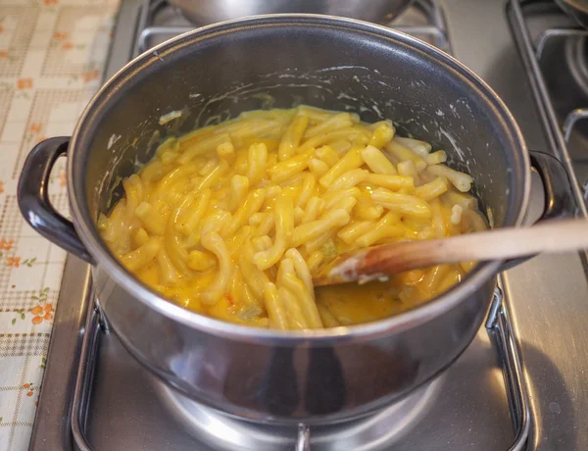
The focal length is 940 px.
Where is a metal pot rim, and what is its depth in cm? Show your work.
Location: (252, 331)
Edges: (68, 190), (526, 206)
Apparent size = sqrt((526 - 68)^2 + (206 - 190)^2) = 458 px
Physical size: about 22.5 cm
Depth = focal length * physical size / apparent size = 940 * 22.5 / 458 = 46.2 cm
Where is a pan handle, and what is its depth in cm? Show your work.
Location: (41, 201)
Edges: (34, 146), (66, 250)
Apparent size = sqrt((66 - 34)^2 + (250 - 146)^2) = 109 px
Physical size: about 5.7 cm
Depth = focal length * physical size / apparent size = 940 * 5.7 / 109 = 49.2 cm
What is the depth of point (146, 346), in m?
0.494
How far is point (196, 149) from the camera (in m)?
0.651
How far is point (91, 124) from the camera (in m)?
0.527
